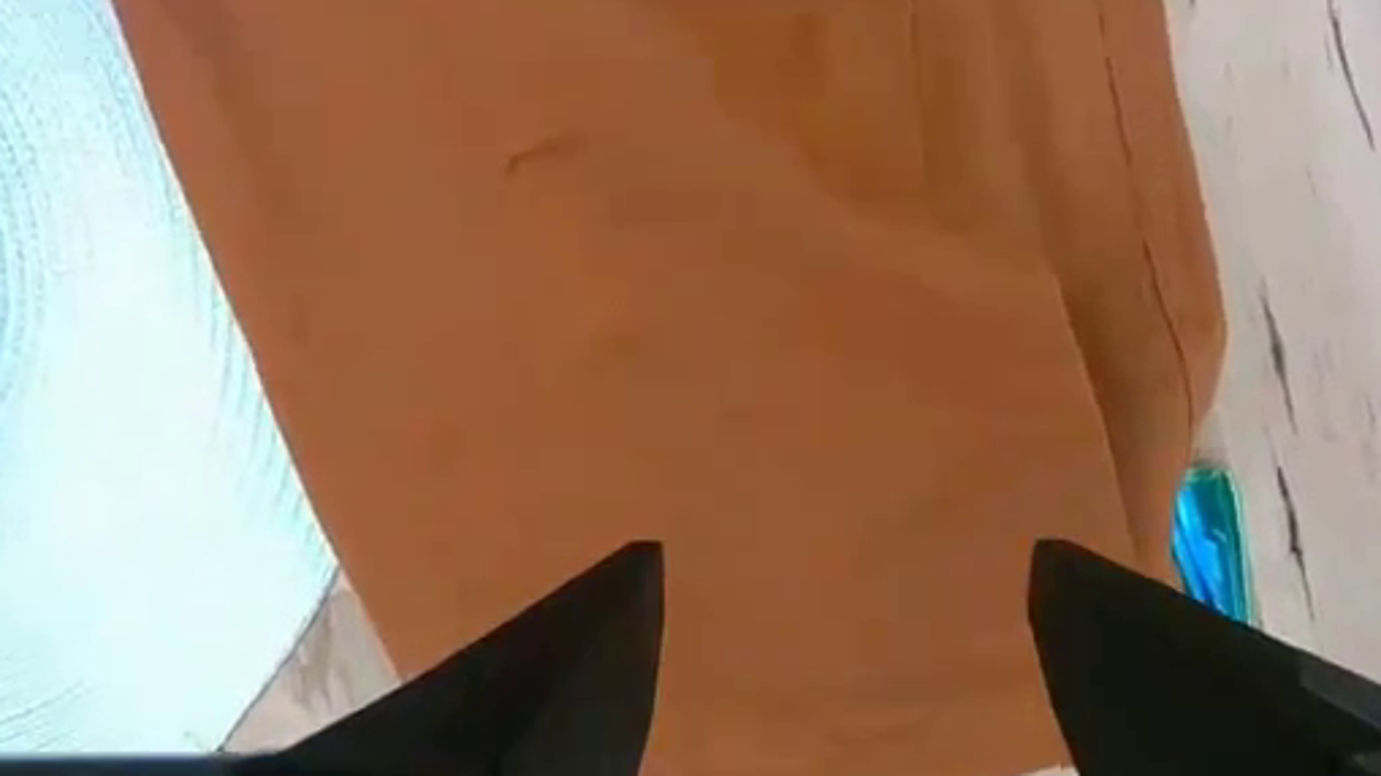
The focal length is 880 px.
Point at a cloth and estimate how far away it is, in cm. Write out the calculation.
Pixel: (701, 335)
Opposite edges: (267, 392), (1211, 392)
Size in the image = 1211 − 267 = 944 px
True size ≈ 23.5 cm
Depth = focal length × true size / size in the image = 880 × 23.5 / 944 = 21.9 cm
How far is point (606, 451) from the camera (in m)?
0.221
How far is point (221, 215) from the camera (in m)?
0.222
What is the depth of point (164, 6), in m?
0.216
